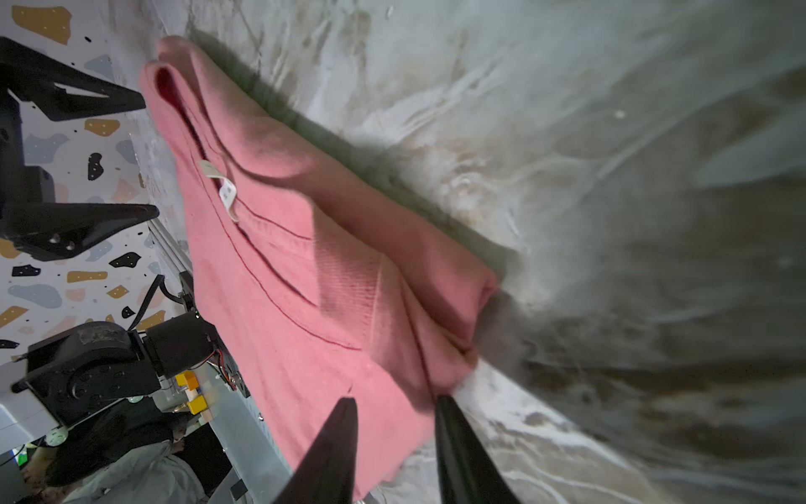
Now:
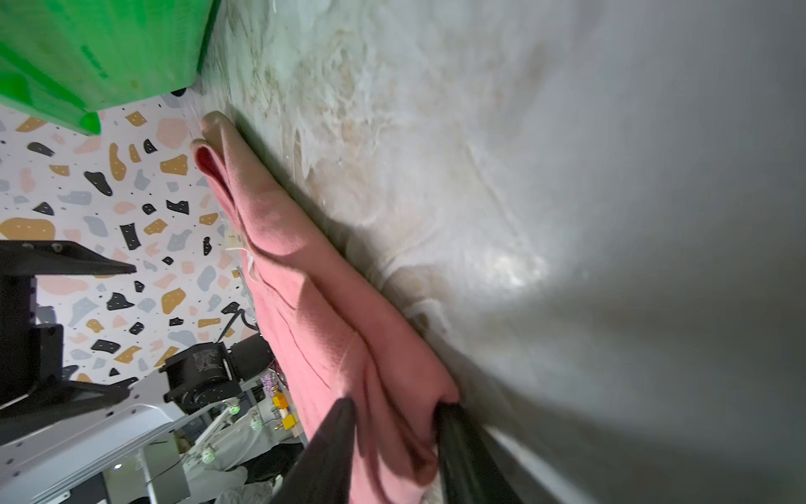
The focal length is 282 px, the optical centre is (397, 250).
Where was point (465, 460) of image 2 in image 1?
on the gripper
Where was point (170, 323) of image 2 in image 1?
[15, 272]
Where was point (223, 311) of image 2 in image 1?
[113, 264]
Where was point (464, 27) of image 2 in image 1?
out of view
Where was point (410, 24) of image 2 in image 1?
out of view
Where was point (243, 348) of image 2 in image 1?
[170, 335]
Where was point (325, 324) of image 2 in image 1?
moved
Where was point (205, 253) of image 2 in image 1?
[92, 178]
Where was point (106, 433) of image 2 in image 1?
out of view
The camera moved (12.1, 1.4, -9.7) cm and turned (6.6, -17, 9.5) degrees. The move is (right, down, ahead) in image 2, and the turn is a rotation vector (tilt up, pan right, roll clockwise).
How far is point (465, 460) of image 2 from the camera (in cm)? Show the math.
Same point in image 1: it moves with the camera, so can't triangulate
Depth by eye ≈ 6.6 cm
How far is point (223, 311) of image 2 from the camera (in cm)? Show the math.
Same point in image 1: (113, 264)
Lens distortion: small
With the camera's turn undone = (113, 264) rotated by (-6.6, 17, -9.5) degrees = (249, 323)
Parallax in x = 249 - 223 = 26 px
Pixels from centre = 249 - 397 = -148 px
Depth = (focal length · move right - pixels from centre · move ahead) / parallax = (282 · 12.1 - (-148) · (-9.7)) / 26 = (3412.2 - 1435.6) / 26 = 1976.6 / 26 = 76.0 cm
